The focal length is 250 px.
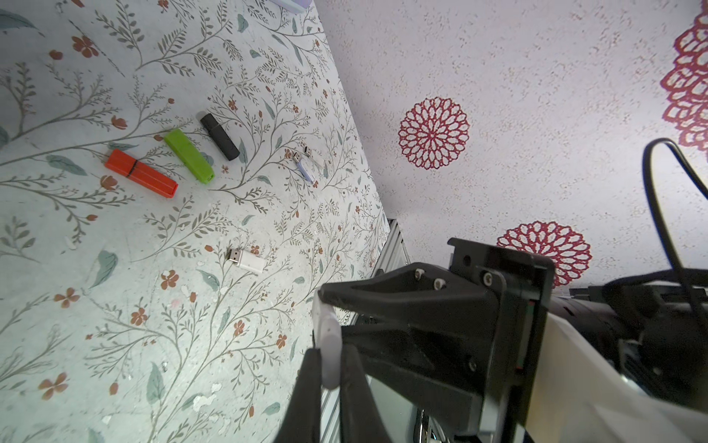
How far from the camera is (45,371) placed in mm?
164

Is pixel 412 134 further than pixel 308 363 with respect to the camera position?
Yes

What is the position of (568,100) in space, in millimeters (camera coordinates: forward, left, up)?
(519, -487, 233)

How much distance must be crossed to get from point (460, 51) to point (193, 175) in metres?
0.602

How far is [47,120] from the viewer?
182 millimetres

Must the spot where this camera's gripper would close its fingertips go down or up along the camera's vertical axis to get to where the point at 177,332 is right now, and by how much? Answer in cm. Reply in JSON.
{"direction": "down", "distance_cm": 4.8}

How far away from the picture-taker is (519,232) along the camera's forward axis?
684 mm

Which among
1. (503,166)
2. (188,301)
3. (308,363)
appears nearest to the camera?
(308,363)

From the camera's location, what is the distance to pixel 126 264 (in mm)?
207

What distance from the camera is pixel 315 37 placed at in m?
0.506

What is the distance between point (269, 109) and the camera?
1.216 ft

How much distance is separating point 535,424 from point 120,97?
0.354 metres

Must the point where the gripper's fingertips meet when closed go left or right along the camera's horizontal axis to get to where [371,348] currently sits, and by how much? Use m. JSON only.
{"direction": "right", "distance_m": 0.018}

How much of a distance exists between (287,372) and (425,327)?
273 mm

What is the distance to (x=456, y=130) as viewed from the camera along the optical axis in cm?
63.0

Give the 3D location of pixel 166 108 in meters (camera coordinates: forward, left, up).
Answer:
(0.250, 0.172, 0.105)

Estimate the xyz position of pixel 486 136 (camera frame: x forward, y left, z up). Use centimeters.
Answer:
(60.9, -36.9, 19.1)

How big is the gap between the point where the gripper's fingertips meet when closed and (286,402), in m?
0.286

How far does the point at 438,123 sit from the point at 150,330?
68.1cm

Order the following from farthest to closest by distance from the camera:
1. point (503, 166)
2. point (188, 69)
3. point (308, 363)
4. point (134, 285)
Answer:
point (503, 166) > point (188, 69) > point (134, 285) > point (308, 363)

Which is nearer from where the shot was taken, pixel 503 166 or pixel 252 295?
pixel 252 295

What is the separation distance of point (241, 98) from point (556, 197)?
73.1 cm

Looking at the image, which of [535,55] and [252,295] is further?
[535,55]

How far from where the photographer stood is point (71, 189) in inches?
7.37

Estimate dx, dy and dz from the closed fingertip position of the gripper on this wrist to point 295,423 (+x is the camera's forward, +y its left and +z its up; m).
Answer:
(-0.035, 0.010, 0.004)

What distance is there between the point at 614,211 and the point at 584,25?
15.20 inches

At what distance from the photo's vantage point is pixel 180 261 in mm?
242
